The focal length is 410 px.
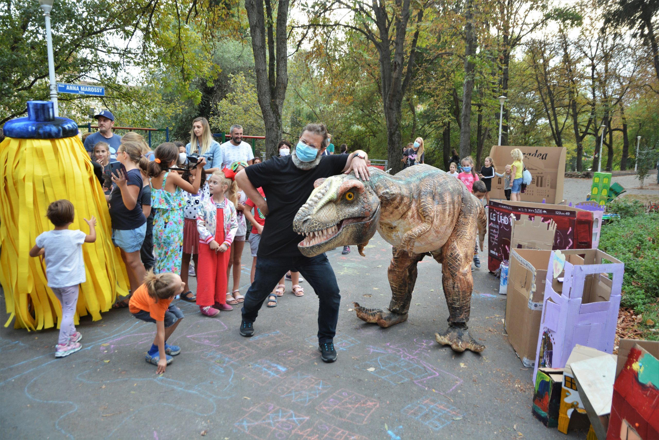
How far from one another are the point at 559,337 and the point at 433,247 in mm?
1174

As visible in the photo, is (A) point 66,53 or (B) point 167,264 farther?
(A) point 66,53

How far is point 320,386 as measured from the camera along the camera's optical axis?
3072mm

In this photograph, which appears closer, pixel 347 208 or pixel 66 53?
pixel 347 208

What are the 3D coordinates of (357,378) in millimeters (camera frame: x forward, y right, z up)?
(3205, 219, -1227)

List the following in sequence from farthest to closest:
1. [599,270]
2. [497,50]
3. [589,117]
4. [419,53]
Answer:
1. [589,117]
2. [419,53]
3. [497,50]
4. [599,270]

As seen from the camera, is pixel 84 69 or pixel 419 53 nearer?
pixel 84 69

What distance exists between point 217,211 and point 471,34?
11.3 m

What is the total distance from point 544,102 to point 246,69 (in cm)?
1736

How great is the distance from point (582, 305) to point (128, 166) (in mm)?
4196

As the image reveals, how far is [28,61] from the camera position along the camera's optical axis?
9453 mm

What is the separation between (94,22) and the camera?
10.5m

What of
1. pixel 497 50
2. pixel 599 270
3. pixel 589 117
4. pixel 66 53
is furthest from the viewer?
pixel 589 117

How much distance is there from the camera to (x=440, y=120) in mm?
24031

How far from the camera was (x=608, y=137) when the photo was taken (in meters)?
36.2

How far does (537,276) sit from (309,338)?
2.05 meters

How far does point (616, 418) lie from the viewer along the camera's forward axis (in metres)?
1.98

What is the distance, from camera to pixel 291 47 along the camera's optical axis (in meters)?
11.7

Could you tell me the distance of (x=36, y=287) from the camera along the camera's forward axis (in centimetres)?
386

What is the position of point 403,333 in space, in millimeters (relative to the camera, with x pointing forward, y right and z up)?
(4027, 726, -1112)

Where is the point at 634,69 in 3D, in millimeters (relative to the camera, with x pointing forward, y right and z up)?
(22000, 16267, 8013)

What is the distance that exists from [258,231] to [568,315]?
10.3 feet

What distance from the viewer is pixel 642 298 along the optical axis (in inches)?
187
